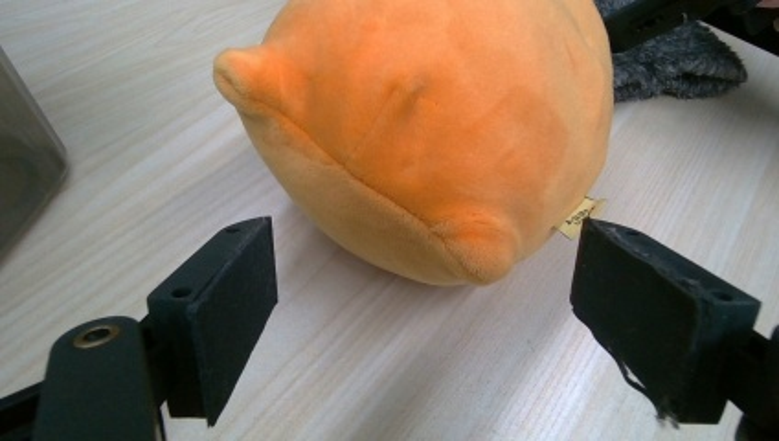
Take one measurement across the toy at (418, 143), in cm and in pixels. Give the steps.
Physical span ≈ 12.1 cm
Edge pixels: (254, 143), (607, 143)
Span in pixels = 607 - 254 = 353 px
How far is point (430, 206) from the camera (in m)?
0.116
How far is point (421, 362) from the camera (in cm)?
15.9
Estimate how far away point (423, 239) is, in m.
0.118
